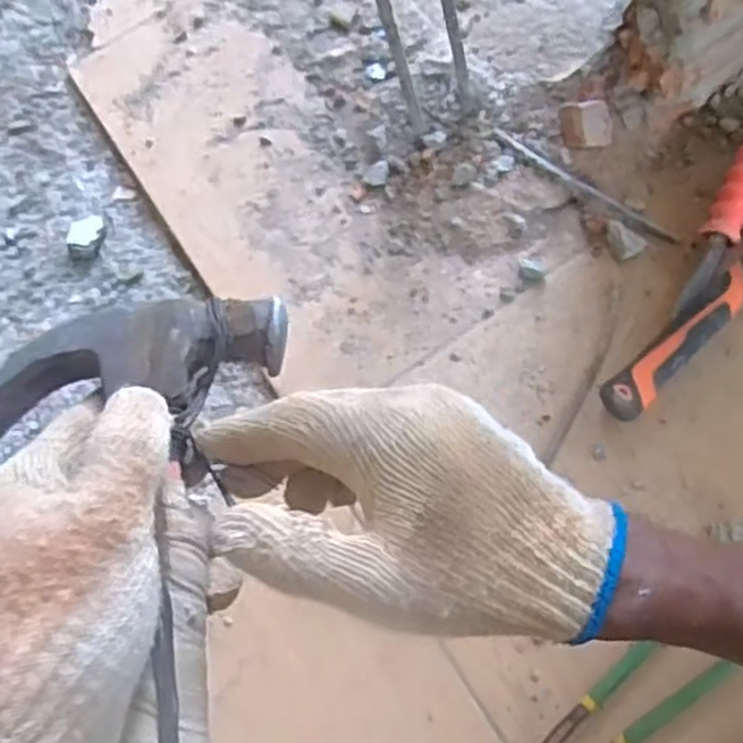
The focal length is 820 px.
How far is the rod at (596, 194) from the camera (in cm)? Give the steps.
Opposite edges: (493, 133), (674, 245)
True size ≈ 19.4 cm
Size in pixels = √((674 − 493)² + (245 − 133)²) = 213 px
Distance from the camera = focal length × true size ÷ size in pixels = 820 × 19.4 ÷ 213 = 74.7 cm
